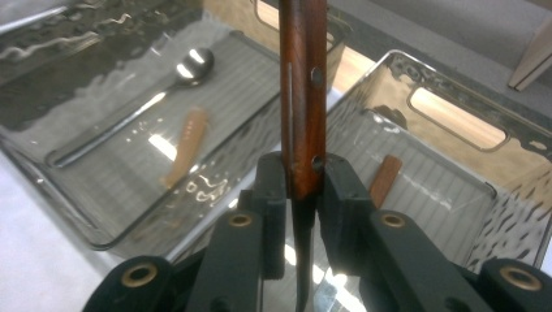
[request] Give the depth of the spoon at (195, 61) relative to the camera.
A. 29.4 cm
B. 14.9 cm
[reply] A
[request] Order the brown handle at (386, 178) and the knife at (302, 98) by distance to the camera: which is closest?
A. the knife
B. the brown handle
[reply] A
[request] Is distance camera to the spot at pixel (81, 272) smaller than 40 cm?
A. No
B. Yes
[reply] B
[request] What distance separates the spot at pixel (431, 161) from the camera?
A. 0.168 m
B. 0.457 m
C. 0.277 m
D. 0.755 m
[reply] C
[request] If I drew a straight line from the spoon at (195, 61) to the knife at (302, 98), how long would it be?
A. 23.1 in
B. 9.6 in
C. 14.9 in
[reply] B
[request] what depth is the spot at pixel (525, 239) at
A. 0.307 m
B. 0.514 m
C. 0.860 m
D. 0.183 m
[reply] D
